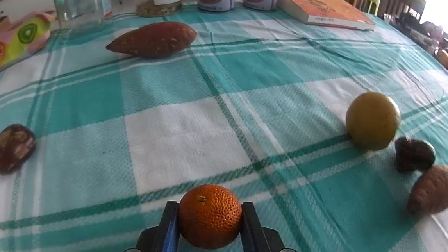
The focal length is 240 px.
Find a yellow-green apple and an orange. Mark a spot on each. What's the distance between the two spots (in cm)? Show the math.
Yellow-green apple: pixel (372, 120), depth ≈ 15.3 cm
Orange: pixel (209, 215), depth ≈ 10.0 cm
Difference across the image ≈ 13.5 cm
Depth difference = 15.3 − 10.0 = 5.3 cm
Total distance = √(difference across the image² + depth difference²) = √(13.5² + 5.3²) = 14.5 cm
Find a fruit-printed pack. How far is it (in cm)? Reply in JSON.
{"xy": [15, 43], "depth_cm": 24.3}
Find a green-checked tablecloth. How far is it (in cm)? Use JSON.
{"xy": [180, 131], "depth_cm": 18.0}
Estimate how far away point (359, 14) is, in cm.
38.6
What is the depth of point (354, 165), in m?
0.17
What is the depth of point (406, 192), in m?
0.15
